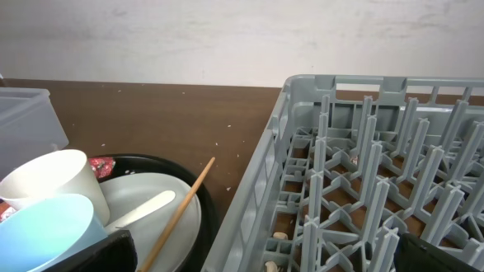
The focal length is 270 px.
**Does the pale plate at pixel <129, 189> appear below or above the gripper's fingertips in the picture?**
Above.

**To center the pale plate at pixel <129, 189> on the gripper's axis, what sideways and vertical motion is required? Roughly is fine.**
Left: 18 centimeters; down: 13 centimeters.

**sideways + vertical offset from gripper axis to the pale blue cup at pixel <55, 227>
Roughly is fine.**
Left: 18 centimeters; down: 9 centimeters.

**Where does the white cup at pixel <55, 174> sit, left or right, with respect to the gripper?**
Left.

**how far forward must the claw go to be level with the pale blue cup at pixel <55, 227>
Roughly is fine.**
11 centimeters.

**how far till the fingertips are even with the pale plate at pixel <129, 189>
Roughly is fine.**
23 centimeters.

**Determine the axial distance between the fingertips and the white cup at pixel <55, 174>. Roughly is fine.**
18 centimeters.

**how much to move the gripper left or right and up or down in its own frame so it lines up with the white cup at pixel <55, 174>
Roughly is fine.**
Left: 23 centimeters; down: 8 centimeters.

